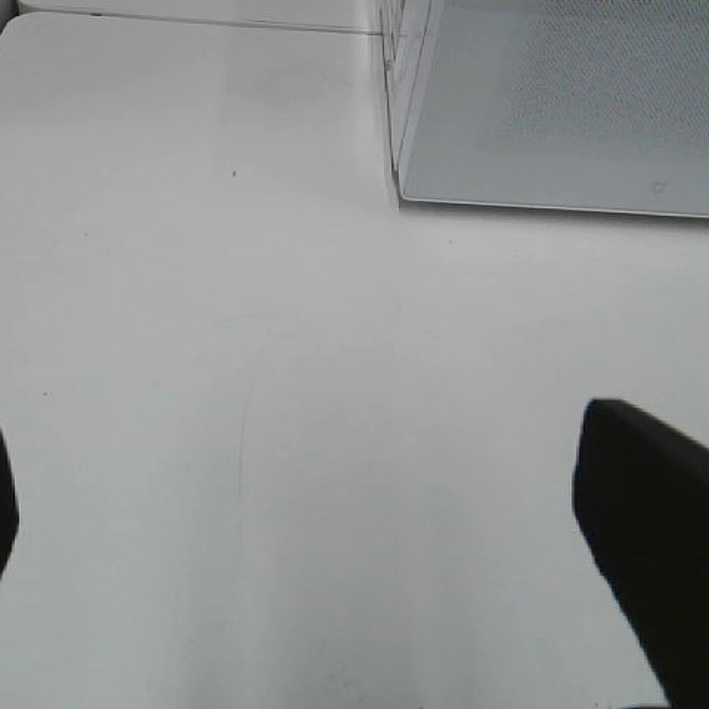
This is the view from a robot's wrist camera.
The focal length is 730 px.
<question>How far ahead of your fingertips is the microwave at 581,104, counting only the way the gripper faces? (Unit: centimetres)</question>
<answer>37.9</answer>
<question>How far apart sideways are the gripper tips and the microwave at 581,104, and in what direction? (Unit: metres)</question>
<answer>right: 0.185</answer>
